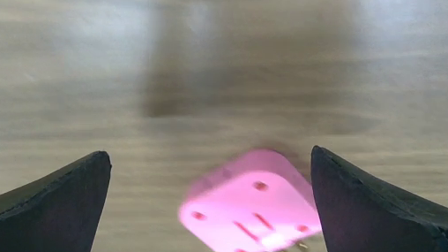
<question>What lateral correction lines the TCP up with the pink plug near 251,207, in m? Roughly is fine.</question>
<answer>0.02 m to the right</answer>
